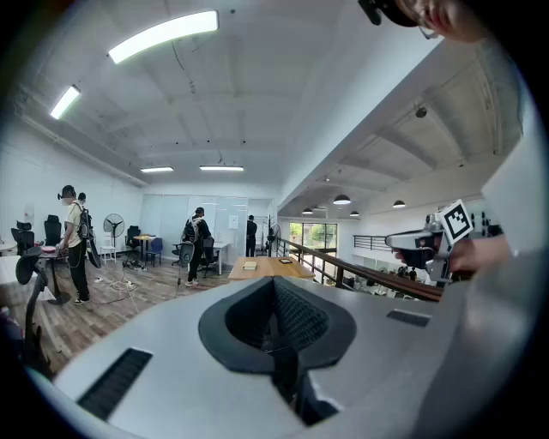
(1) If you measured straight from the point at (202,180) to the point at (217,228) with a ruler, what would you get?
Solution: 6 feet
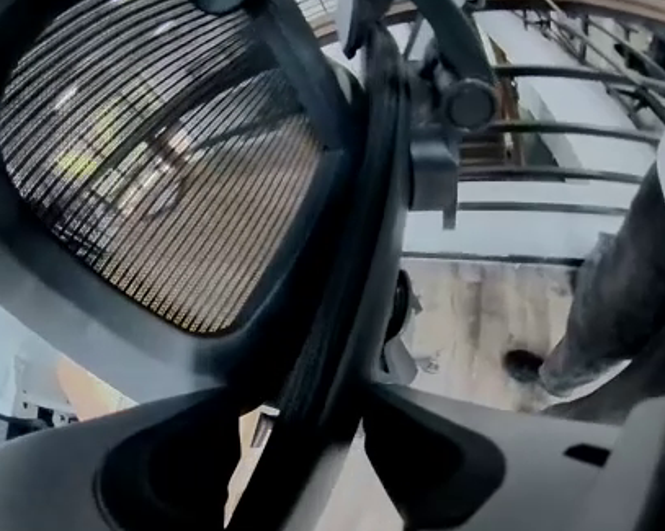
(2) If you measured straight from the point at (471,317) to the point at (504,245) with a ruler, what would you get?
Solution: 1 foot
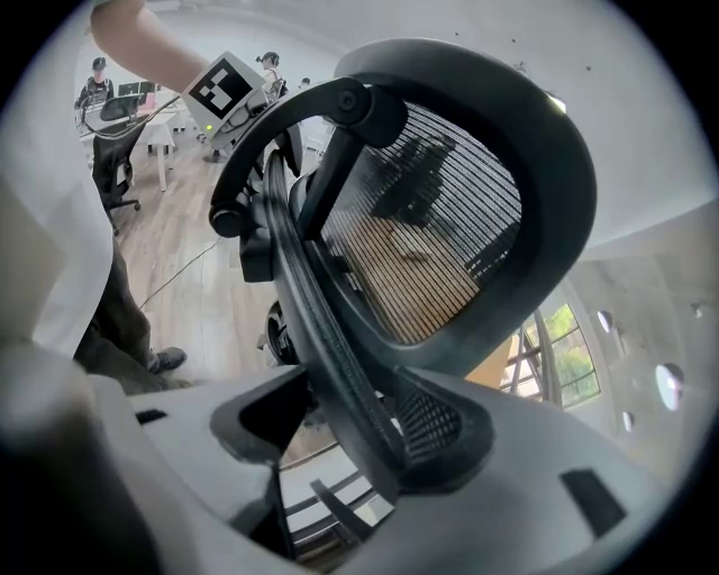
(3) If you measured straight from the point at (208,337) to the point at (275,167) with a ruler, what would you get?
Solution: 3 feet
